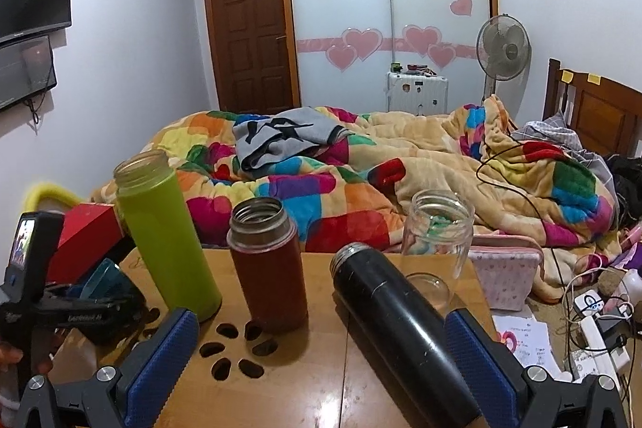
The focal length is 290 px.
If the picture were rotated 270 degrees clockwise, would the teal cup appear above or below the brown flask at pixel (269,267)?
below
Scanning the picture left to right like English text, which would you reach first, the teal cup or the black flask at pixel (406,337)?
the teal cup
In the camera image, which one lacks the other on its right side: the black flask at pixel (406,337) or the tall green bottle at pixel (166,234)?
the black flask
If the tall green bottle at pixel (166,234) were exchanged with the brown flask at pixel (269,267), would the tall green bottle at pixel (166,234) have to travel leftward in the camera's view?
no
Tearing strips off a print of this image starting at its top, which of the black flask at pixel (406,337) or the tall green bottle at pixel (166,234) is torn away first?
the tall green bottle
